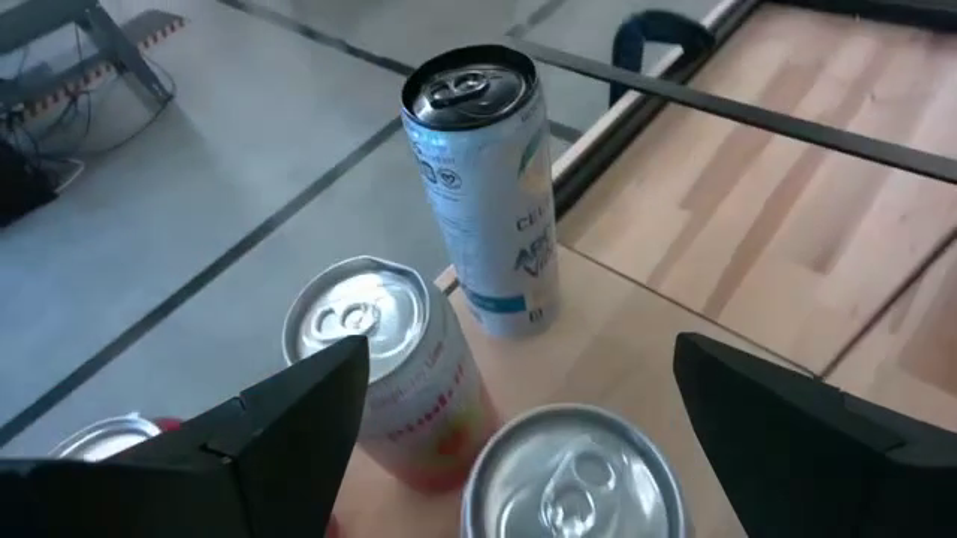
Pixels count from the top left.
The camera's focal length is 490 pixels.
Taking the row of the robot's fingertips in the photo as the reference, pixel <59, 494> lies below it.
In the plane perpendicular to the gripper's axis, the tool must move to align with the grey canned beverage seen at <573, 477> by 14 mm right and 37 mm down.
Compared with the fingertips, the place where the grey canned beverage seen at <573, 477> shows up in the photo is lower.
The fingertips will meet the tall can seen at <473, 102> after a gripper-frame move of 14 mm left, 54 mm up and 92 mm forward.
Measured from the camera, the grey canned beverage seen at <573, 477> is 125 mm away.
